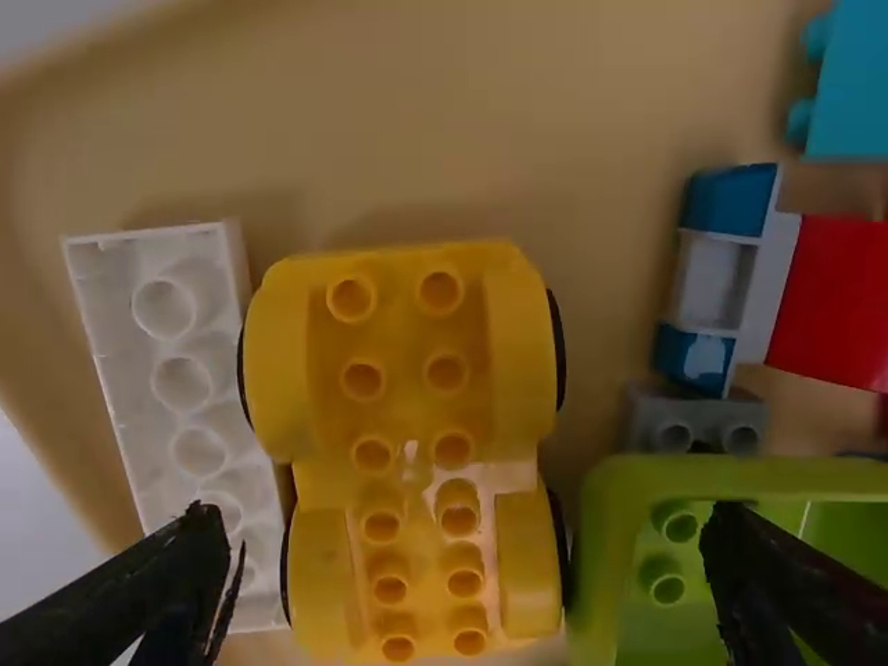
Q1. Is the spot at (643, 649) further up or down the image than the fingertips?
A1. In the image, the spot at (643, 649) appears further down.

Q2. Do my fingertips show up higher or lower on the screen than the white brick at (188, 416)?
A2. In the image, the fingertips appear lower than the white brick at (188, 416).

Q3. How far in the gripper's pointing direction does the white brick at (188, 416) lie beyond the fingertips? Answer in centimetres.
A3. 2.5 centimetres or so.

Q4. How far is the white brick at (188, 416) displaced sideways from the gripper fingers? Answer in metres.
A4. Something like 0.057 metres left.

